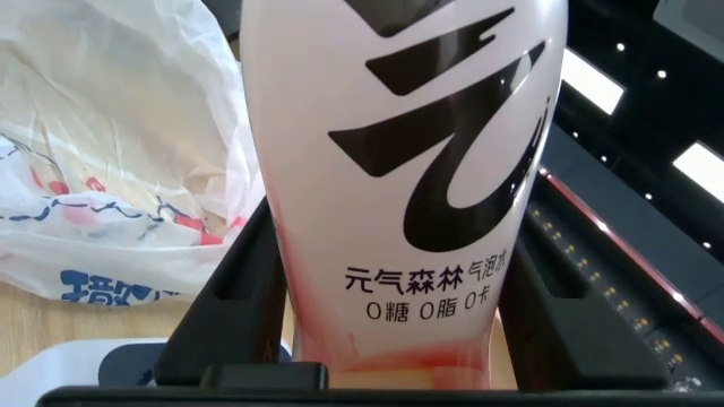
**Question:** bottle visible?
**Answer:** yes

